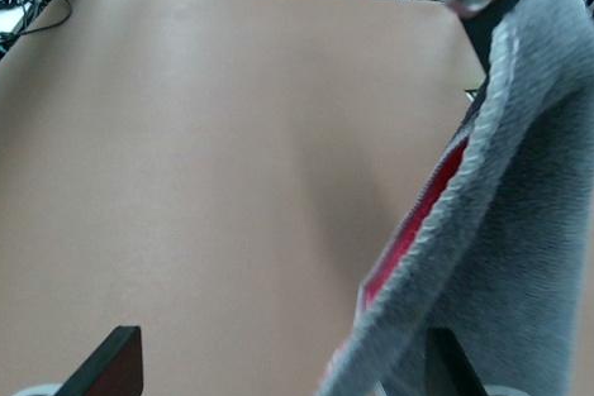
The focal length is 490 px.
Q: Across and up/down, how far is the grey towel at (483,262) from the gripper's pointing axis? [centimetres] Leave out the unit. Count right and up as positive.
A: [+7.1, +2.1]
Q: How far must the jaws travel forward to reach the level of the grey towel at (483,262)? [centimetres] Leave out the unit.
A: 1.8
